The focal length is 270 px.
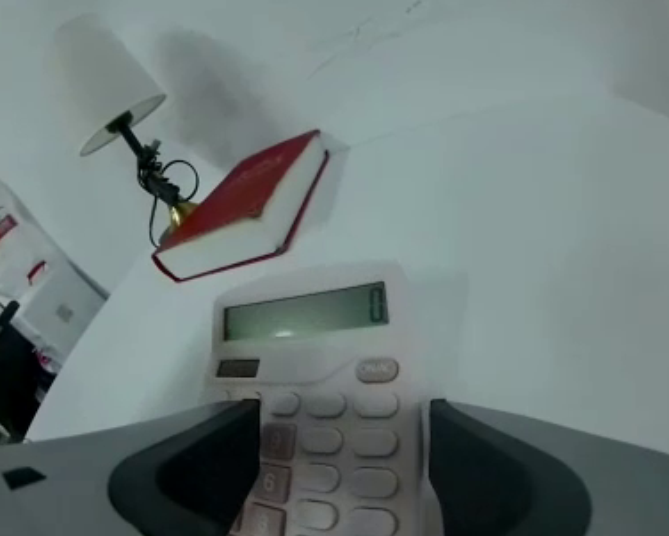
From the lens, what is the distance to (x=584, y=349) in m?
0.11

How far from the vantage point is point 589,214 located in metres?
0.16

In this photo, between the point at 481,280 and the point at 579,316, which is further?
the point at 481,280

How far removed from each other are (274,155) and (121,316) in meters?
0.34

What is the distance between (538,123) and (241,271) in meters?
0.40

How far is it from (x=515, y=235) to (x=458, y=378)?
0.12 meters

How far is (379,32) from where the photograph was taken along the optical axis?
0.30 metres

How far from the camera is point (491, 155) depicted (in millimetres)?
255

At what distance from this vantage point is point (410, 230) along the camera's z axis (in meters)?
0.23

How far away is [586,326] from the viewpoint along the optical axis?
0.379 ft

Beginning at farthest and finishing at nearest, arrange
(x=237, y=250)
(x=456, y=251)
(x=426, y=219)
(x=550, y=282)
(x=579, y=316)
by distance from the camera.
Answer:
(x=237, y=250), (x=426, y=219), (x=456, y=251), (x=550, y=282), (x=579, y=316)

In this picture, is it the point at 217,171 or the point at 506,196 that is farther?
the point at 217,171

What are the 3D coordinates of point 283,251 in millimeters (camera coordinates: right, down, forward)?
(-52, -16, 274)

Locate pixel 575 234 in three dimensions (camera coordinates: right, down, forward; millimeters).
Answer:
(177, -25, 154)

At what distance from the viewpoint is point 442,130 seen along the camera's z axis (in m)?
0.34

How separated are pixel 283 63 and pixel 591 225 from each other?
0.43 metres

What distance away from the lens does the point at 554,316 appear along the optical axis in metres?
0.13

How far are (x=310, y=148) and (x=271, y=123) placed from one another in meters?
0.12

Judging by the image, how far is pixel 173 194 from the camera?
36.6cm

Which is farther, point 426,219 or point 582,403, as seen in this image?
point 426,219

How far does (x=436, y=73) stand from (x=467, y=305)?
348 millimetres

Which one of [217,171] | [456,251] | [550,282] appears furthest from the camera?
[217,171]

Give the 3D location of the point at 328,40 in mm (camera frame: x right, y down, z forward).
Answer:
(-13, -323, 314)
